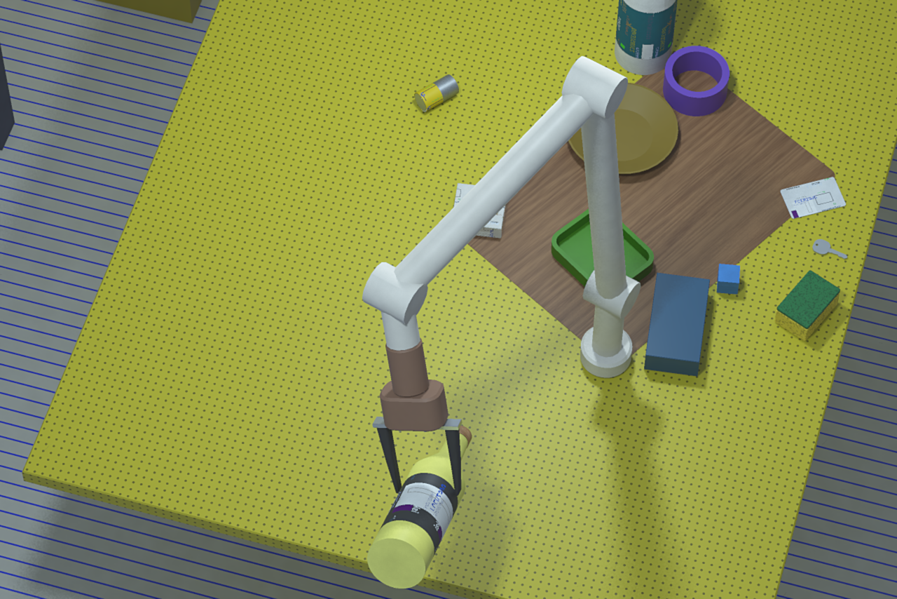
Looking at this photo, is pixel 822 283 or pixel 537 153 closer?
pixel 537 153

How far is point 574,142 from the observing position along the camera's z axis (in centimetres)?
476.3

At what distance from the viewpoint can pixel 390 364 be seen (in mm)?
3973

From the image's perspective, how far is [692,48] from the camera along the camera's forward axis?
482.3 cm

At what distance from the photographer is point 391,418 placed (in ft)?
13.138

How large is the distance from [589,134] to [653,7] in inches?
31.46

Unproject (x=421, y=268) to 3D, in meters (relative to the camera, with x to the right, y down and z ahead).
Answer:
(-0.033, -0.038, 3.910)

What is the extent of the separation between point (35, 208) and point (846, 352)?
4.682 ft

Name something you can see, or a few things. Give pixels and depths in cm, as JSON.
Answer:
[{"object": "cube", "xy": [728, 278], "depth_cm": 462.0}, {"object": "box", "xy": [677, 324], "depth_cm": 456.7}]

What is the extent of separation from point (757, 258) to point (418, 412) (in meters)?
0.873

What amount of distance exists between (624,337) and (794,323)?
250 millimetres

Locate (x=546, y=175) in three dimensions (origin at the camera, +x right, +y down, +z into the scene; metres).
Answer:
(0.148, -0.186, 4.753)

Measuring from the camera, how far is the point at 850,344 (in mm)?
5393

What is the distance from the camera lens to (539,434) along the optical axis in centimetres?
451.4

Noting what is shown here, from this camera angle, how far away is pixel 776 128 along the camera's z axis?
189.12 inches

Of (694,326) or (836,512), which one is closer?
(694,326)

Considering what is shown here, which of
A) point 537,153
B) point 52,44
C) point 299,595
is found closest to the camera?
point 537,153

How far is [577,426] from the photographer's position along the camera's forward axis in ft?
14.834
